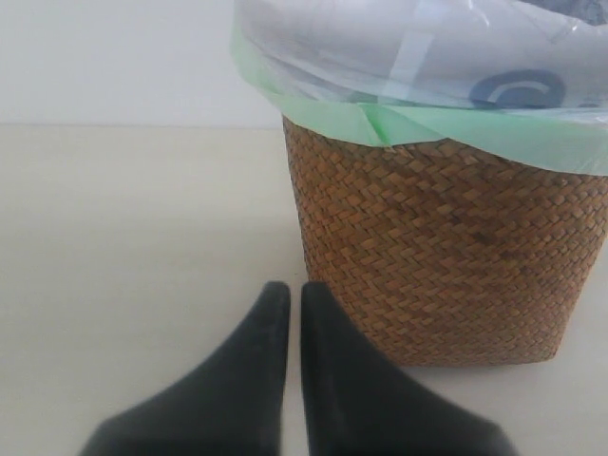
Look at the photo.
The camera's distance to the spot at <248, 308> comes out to 0.39 m.
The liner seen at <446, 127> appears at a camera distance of 0.20 m.
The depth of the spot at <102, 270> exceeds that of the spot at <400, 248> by 0.16 m.
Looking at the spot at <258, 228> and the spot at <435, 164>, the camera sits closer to the spot at <435, 164>.
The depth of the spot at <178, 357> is 0.34 m.
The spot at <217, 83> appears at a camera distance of 0.65 m.
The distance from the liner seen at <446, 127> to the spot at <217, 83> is 0.50 m.
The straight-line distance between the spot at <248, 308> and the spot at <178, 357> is 0.07 m.
